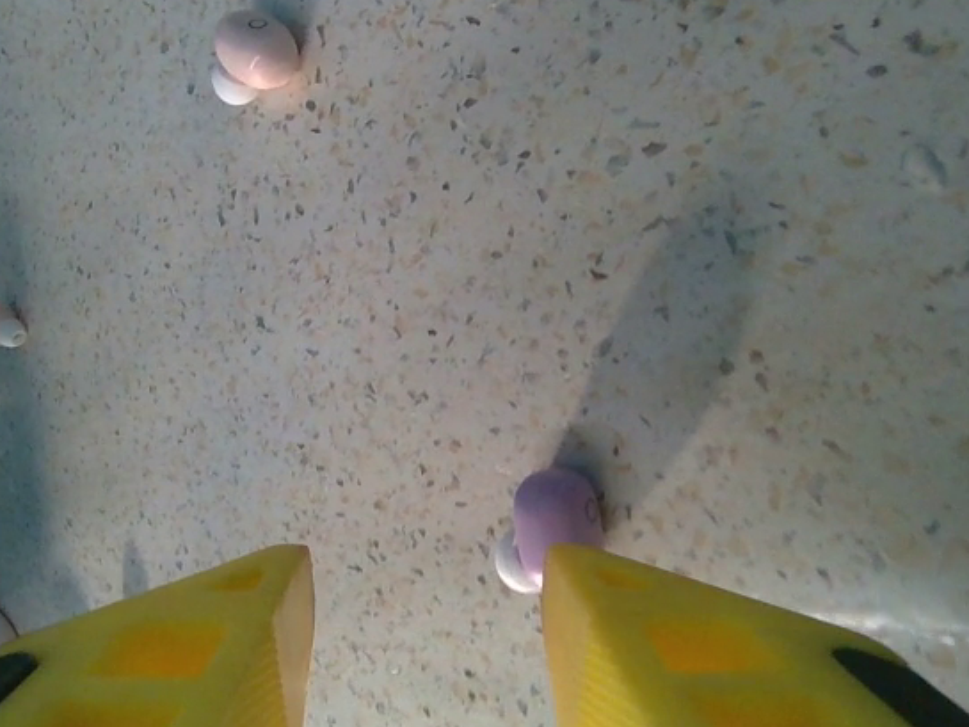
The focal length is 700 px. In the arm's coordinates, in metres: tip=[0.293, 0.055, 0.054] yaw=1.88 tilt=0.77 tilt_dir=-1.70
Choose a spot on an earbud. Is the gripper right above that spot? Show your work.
Earbud: pixel (258, 52)
Spot straight below the gripper: (573, 491)
Gap right in the image ≈ -0.074 m
Gap up in the image ≈ 0.084 m
Image right, in the arm's axes = (cos(yaw), sin(yaw)) = (cos(1.88), sin(1.88)) = (-0.304, 0.953)
Image up, in the arm's axes = (-sin(yaw), cos(yaw)) = (-0.953, -0.304)
Move = gap right · image right + gap up · image up = -0.074 · (-0.304, 0.953) + 0.084 · (-0.953, -0.304) = (-0.058, -0.096) m
New position = tip + move = (0.293, 0.055) + (-0.058, -0.096) = (0.235, -0.041) m
Length of the move = √((-0.058)² + (-0.096)²) = 0.112 m
Lined up (within 0.02 m)? 0.112 ≥ 0.02, so no
